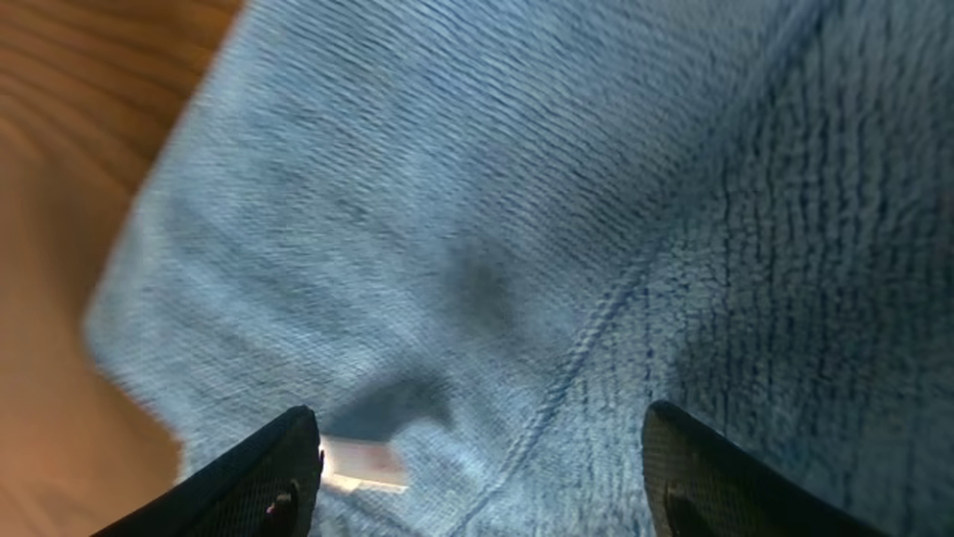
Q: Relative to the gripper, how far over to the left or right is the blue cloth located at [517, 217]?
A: 1.1 centimetres right.
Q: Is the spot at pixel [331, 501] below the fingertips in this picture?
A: Yes.
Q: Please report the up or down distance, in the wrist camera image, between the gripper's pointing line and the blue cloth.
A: 3.4 centimetres up.
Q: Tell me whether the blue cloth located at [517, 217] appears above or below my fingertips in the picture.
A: Above.
